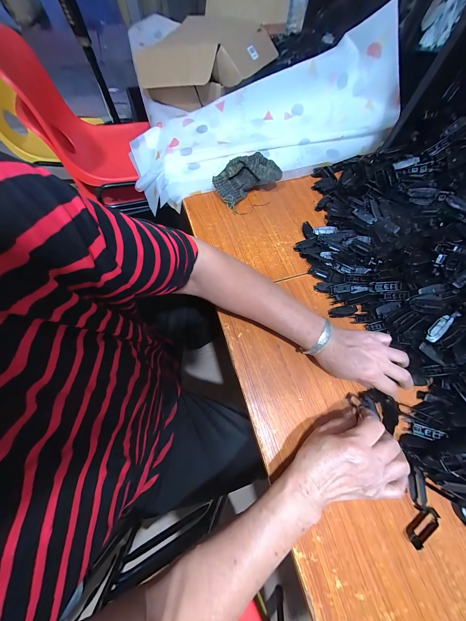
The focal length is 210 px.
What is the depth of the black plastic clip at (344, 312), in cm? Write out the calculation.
Endpoints: (328, 313), (357, 310)
Real size ≈ 5.5 cm
Size in the image = √((357 − 328)² + (313 − 310)²) = 29 px
Depth = focal length × real size ÷ size in the image = 210 × 5.5 ÷ 29 = 39.8 cm
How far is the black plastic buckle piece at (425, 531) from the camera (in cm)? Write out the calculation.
Endpoints: (435, 510), (410, 543)
Real size ≈ 5.6 cm
Size in the image = √((435 − 410)² + (543 − 510)²) = 41 px
Depth = focal length × real size ÷ size in the image = 210 × 5.6 ÷ 41 = 28.7 cm
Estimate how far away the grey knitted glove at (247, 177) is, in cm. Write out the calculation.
Endpoints: (219, 194), (272, 160)
Real size ≈ 14.6 cm
Size in the image = √((272 − 219)² + (194 − 160)²) = 63 px
Depth = focal length × real size ÷ size in the image = 210 × 14.6 ÷ 63 = 48.7 cm
